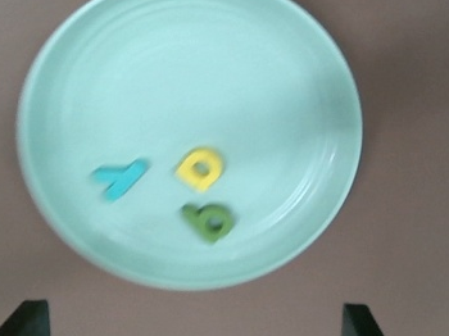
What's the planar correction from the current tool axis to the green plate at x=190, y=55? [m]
0.013 m to the left; 0.090 m up
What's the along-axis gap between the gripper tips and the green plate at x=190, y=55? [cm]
About 13.9 cm
